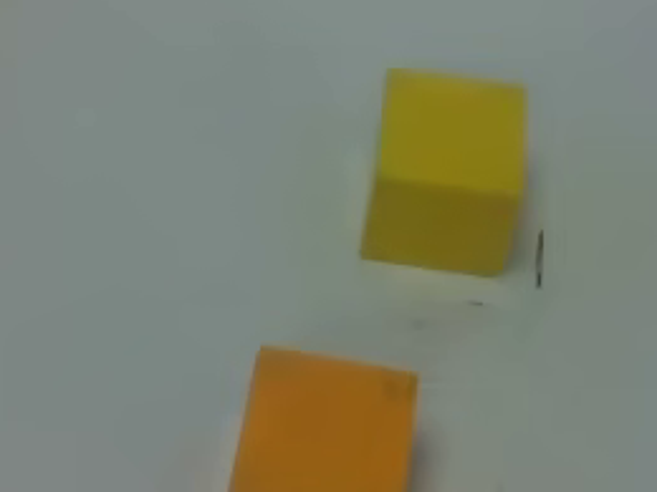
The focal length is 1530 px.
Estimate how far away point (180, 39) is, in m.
0.484
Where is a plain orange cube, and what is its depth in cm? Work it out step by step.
Position in the image: (324, 465)
Opposite edges: (237, 452), (408, 483)
Size in the image = √((408 - 237)² + (483 - 452)²) = 174 px
Actual size ≈ 4.0 cm
Depth = focal length · actual size / size in the image = 1530 · 4.0 / 174 = 35.2 cm
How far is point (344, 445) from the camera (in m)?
0.356
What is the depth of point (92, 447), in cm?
39.0
